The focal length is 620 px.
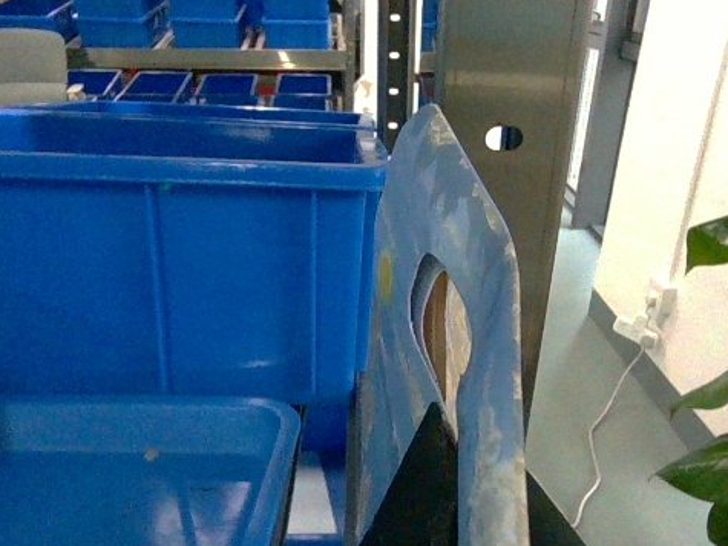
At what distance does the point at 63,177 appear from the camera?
364 mm

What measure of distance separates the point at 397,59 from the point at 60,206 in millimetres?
584

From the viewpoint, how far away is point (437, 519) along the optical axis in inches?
2.79

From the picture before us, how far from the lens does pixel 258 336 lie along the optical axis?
40.8cm

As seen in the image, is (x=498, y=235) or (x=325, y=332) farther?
(x=325, y=332)

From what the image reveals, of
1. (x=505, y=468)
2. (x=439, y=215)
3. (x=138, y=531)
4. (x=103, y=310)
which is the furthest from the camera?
(x=103, y=310)

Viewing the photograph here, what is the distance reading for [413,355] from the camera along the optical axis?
11.5 cm

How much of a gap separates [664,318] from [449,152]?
5.589 ft

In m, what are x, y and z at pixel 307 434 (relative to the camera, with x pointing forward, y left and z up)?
(0.432, 0.039, -0.114)

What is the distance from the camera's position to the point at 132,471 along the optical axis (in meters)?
0.38

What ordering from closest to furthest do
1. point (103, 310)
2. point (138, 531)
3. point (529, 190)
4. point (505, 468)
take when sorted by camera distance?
point (505, 468)
point (529, 190)
point (138, 531)
point (103, 310)

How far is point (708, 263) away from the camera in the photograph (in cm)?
85.6

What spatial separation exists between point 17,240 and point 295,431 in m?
0.21

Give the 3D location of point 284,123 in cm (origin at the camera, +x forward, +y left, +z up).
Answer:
(75.4, 9.6, 18.2)

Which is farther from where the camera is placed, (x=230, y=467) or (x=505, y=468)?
(x=230, y=467)

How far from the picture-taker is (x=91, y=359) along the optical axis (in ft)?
1.35

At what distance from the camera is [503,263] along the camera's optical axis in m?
0.08

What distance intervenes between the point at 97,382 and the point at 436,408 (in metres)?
0.38

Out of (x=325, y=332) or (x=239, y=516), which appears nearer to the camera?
(x=239, y=516)

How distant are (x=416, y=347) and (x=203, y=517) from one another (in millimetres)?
282

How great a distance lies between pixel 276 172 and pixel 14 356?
0.706 feet

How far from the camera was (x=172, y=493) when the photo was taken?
0.36 m

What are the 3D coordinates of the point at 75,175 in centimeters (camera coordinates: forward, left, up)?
(36.4, 16.7, 5.6)
